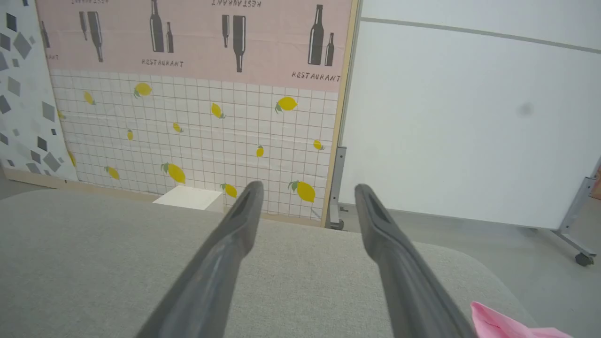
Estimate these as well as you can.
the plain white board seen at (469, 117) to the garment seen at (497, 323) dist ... 37 in.
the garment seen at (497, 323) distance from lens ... 9 in.
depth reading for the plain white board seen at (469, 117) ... 37 in.
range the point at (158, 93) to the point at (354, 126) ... 32 in.
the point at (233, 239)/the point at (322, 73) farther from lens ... The point at (322, 73).
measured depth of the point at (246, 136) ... 36 in.
